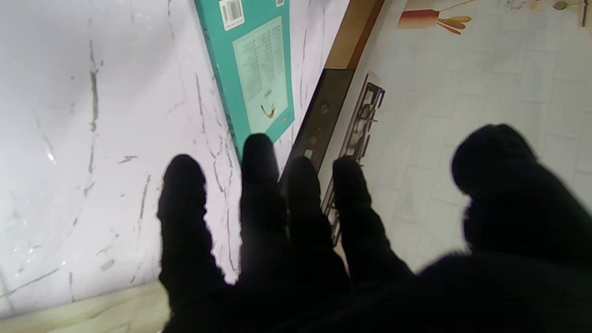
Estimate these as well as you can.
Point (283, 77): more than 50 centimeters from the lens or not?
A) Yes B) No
B
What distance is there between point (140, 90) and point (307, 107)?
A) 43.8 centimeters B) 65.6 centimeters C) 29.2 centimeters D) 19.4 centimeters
A
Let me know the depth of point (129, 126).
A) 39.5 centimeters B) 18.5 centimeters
B
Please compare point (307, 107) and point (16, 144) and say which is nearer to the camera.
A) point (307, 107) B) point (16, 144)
B
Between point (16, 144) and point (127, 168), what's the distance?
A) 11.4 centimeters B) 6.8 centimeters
B
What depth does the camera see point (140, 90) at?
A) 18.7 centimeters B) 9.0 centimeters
A
